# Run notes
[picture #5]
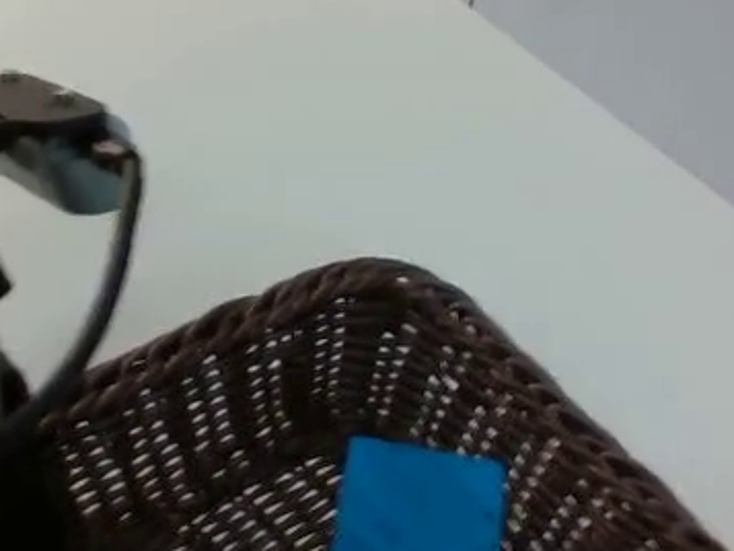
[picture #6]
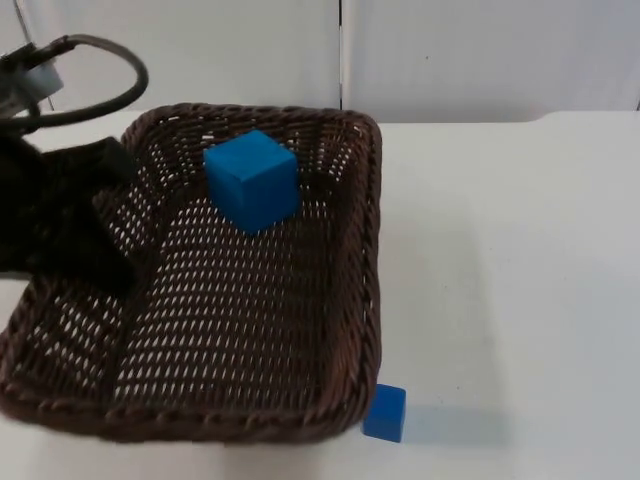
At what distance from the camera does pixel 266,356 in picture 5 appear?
The distance from the camera to pixel 266,356 in picture 5 is 501 millimeters.
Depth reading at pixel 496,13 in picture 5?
The depth at pixel 496,13 in picture 5 is 831 millimeters.
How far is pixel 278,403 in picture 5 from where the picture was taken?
From the lens, pixel 278,403 in picture 5 is about 523 millimeters away.
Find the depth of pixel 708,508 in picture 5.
The depth of pixel 708,508 in picture 5 is 606 millimeters.
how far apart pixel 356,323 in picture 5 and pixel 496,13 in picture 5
The vector from pixel 356,323 in picture 5 to pixel 496,13 in picture 5 has a length of 373 millimeters.
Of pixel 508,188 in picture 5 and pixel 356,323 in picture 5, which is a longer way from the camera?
Of the pair pixel 508,188 in picture 5 and pixel 356,323 in picture 5, the one farther out is pixel 508,188 in picture 5.
